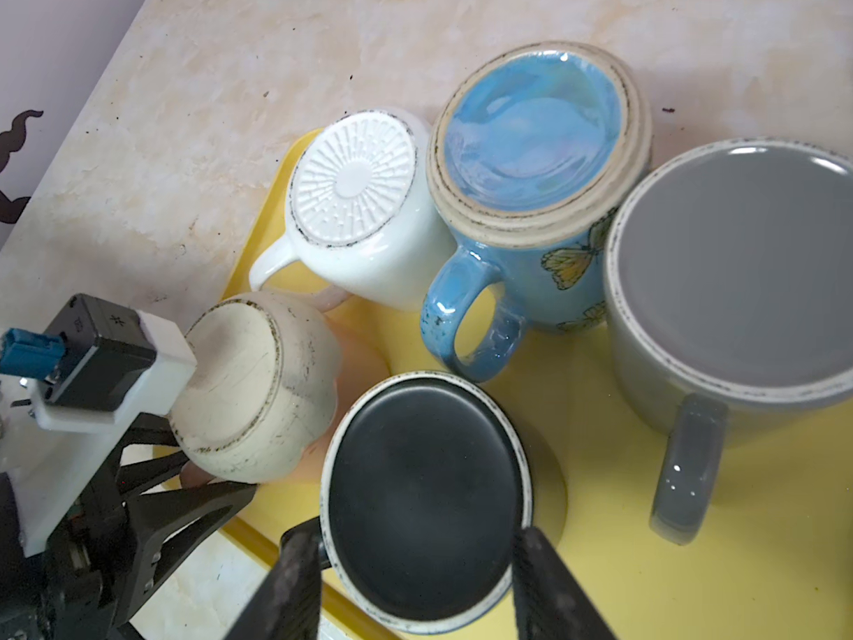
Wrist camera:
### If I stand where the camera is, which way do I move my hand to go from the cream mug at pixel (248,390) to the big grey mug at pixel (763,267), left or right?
right

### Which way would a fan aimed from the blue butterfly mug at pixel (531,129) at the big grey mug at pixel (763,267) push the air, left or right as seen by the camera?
right

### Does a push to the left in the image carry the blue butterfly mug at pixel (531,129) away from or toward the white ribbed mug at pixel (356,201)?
toward

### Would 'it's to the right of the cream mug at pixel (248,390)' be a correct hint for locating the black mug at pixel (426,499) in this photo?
yes

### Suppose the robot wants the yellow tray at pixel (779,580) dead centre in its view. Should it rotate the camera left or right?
right

